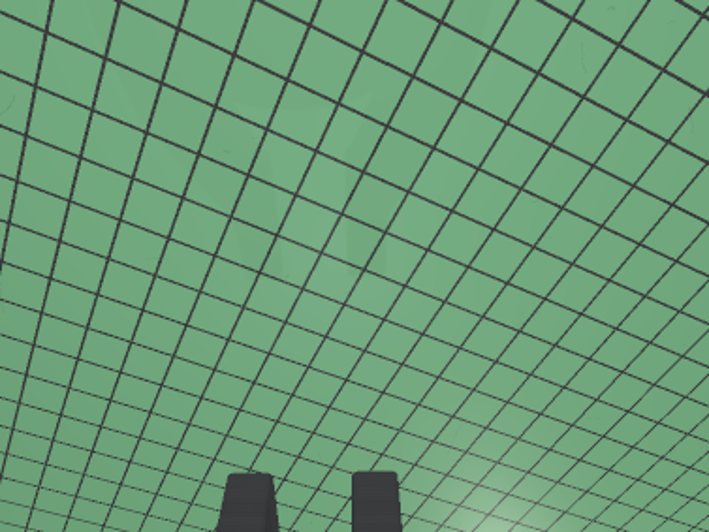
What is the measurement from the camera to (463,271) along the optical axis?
18.1 centimetres

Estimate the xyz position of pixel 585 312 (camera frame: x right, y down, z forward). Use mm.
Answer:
(71, 15, 190)

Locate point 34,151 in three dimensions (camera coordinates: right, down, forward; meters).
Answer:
(-0.082, -0.029, 0.158)

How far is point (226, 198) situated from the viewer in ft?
0.55

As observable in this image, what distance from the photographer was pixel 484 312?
189 mm

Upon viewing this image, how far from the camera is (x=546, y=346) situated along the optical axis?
197mm

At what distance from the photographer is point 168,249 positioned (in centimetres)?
17.4

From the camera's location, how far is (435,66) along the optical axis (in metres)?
0.15

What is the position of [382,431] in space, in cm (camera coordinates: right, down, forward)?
(1.0, 5.8, 21.5)

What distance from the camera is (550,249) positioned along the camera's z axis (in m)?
0.18

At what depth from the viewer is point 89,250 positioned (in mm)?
174

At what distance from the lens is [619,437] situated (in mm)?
219
